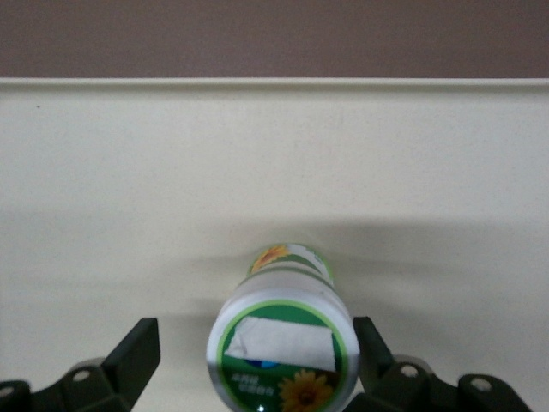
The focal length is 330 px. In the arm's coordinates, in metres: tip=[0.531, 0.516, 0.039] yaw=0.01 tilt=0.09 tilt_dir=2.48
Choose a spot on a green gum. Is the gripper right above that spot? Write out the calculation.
Green gum: at (283, 343)
Spot straight below the gripper: (257, 320)
Offset right in the picture ≈ 0.014 m
Offset up in the picture ≈ 0.009 m, ignoring height (the point only appears below the landing spot because of the viewpoint)
Picture right, in the arm's axes = (cos(yaw), sin(yaw)) = (cos(0.01), sin(0.01)) = (1.000, 0.010)
Picture up, in the arm's axes = (-sin(yaw), cos(yaw)) = (-0.010, 1.000)
Move = offset right * picture right + offset up * picture up = 0.014 * (1.000, 0.010) + 0.009 * (-0.010, 1.000) = (0.014, 0.009) m
Target = tip + move = (0.531, 0.516) + (0.014, 0.009) = (0.545, 0.525) m
Length of the move = sqrt(0.014^2 + 0.009^2) = 0.017 m
Lined up (within 0.02 m)? 0.017 < 0.02, so yes
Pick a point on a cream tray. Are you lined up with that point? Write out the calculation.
Cream tray: at (129, 172)
Spot straight below the gripper: (257, 320)
Offset right in the picture ≈ -0.082 m
Offset up in the picture ≈ 0.073 m
Picture right, in the arm's axes = (cos(yaw), sin(yaw)) = (cos(0.01), sin(0.01)) = (1.000, 0.010)
Picture up, in the arm's axes = (-sin(yaw), cos(yaw)) = (-0.010, 1.000)
Move = offset right * picture right + offset up * picture up = -0.082 * (1.000, 0.010) + 0.073 * (-0.010, 1.000) = (-0.083, 0.072) m
Target = tip + move = (0.531, 0.516) + (-0.083, 0.072) = (0.448, 0.588) m
Length of the move = sqrt((-0.083)^2 + 0.072^2) = 0.110 m
Lined up (within 0.02 m)? 0.110 >= 0.02, so no
